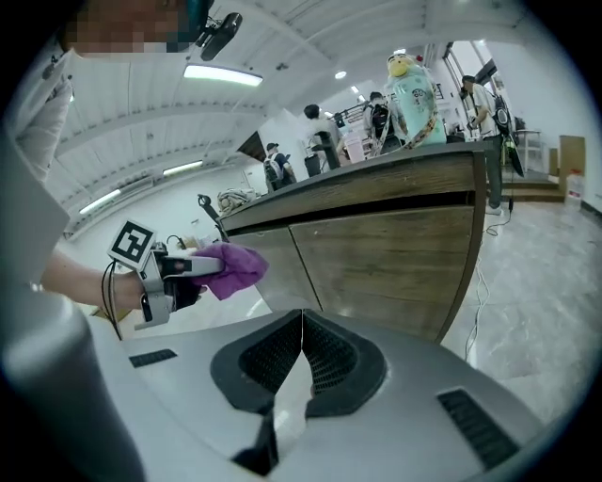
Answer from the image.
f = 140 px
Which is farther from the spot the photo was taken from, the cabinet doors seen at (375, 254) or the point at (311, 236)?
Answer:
point at (311, 236)
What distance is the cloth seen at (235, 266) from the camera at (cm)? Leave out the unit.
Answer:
25.2
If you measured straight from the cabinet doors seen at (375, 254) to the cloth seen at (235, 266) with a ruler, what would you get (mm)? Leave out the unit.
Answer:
271
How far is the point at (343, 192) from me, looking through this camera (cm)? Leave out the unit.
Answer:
23.6
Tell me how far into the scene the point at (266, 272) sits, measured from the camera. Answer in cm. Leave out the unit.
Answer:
55.1
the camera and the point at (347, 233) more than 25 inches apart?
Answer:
no
